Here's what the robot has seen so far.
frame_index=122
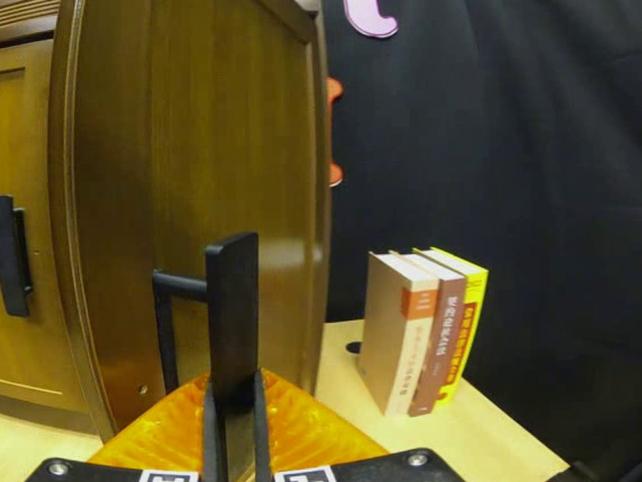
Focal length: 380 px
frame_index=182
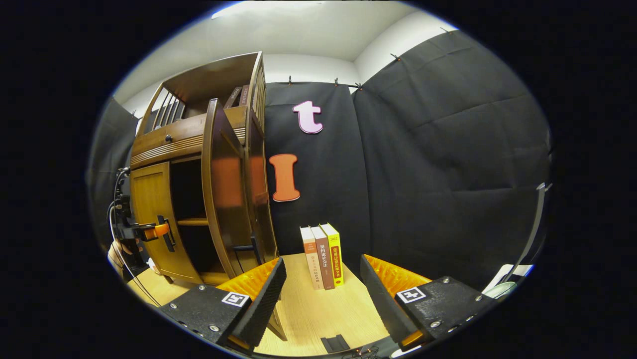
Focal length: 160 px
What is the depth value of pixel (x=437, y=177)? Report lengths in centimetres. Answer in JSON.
{"answer_cm": 60.9}
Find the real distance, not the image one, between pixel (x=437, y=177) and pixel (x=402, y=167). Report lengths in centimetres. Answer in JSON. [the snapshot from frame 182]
{"answer_cm": 24.9}
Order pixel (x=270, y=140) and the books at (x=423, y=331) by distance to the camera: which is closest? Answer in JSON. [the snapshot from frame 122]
{"answer": "pixel (x=270, y=140)"}
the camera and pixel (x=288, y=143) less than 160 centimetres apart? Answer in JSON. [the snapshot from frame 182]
{"answer": true}
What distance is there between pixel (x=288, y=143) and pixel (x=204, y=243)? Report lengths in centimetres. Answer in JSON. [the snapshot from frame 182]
{"answer_cm": 92.5}
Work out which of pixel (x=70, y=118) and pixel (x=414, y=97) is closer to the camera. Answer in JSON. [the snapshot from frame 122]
{"answer": "pixel (x=70, y=118)"}
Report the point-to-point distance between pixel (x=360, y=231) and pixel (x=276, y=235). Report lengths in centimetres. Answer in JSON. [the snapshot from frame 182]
{"answer_cm": 59.2}
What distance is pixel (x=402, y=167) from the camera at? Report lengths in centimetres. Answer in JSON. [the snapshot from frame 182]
{"answer_cm": 83.4}
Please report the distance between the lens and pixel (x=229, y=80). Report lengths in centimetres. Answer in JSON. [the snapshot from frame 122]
{"answer_cm": 20.5}
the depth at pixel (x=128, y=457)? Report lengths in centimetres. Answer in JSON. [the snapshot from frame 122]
{"answer_cm": 7.5}
